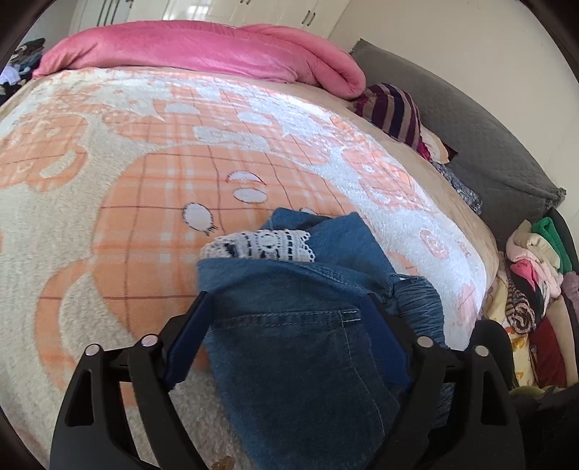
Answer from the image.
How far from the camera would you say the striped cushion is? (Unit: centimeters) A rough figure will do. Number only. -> 89
